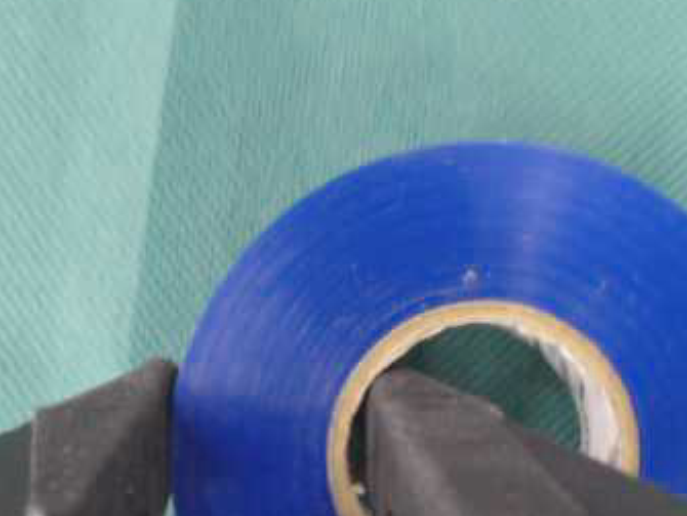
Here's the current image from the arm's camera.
Query: What is the distance between point (526, 54) and point (105, 342), measured point to point?
1) 12.1 cm 2) 4.2 cm 3) 7.1 cm 4) 20.7 cm
Result: 3)
Query: Is point (173, 271) or point (243, 295) the nearer one?
1) point (173, 271) 2) point (243, 295)
Result: 2)
Query: How far is point (468, 111) from me, looking through this camera?
1) 18.9 cm 2) 30.7 cm
Result: 1)
